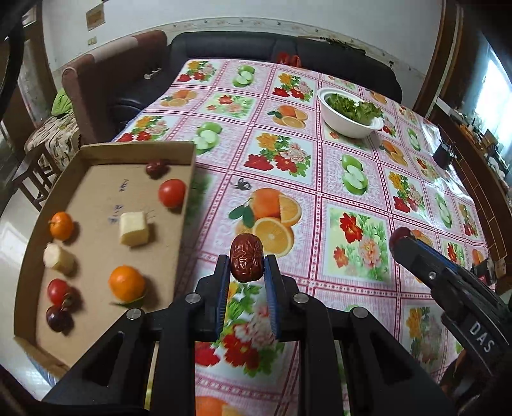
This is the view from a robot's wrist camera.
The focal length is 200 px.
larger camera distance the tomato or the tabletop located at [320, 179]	the tabletop
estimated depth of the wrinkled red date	11.2 centimeters
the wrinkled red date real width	2.1 centimeters
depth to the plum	10.6 centimeters
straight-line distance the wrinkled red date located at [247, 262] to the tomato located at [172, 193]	12.8 centimeters
